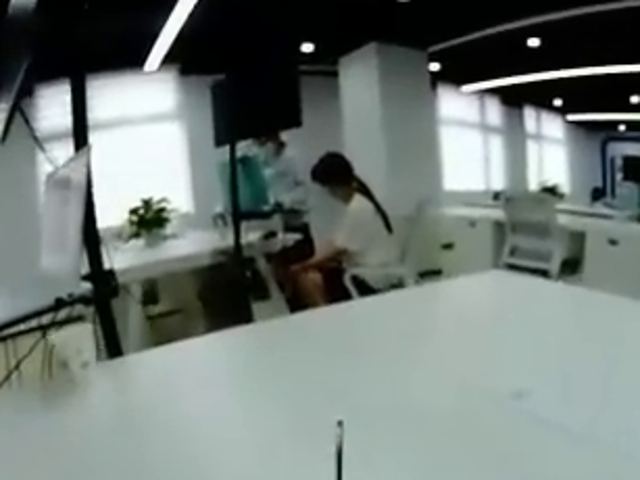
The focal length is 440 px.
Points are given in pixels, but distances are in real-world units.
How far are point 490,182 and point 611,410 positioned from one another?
18.739 ft

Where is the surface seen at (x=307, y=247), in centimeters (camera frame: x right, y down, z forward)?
(-7.0, 4.1, 248.1)

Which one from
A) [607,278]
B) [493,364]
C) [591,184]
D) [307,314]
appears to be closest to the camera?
[493,364]

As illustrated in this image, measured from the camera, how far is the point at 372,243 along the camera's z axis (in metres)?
2.238

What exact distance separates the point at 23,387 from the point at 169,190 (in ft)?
13.344

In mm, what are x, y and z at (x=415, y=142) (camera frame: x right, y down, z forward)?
(949, -1009, 4347)

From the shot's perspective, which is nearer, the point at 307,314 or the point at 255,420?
the point at 255,420

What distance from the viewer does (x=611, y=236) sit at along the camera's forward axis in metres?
2.184

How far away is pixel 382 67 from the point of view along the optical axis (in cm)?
410.8

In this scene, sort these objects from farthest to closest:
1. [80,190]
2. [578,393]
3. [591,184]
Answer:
[591,184] → [80,190] → [578,393]

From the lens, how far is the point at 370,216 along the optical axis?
2.219 meters

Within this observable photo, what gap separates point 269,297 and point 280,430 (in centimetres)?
203.9

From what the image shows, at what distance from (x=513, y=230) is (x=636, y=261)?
926mm

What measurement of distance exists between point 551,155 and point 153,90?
5.166 m

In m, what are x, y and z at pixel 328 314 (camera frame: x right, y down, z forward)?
(0.015, 0.134, 0.793)

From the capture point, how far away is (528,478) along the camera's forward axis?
28.3 cm

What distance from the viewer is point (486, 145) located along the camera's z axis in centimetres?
558.0

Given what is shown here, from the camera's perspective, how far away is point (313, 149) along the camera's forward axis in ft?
16.588

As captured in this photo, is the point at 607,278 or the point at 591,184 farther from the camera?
the point at 591,184

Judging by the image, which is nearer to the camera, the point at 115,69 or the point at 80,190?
the point at 80,190

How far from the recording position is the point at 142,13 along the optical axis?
10.634 feet

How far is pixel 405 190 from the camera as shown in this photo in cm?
431.6

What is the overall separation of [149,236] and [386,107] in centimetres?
249.9
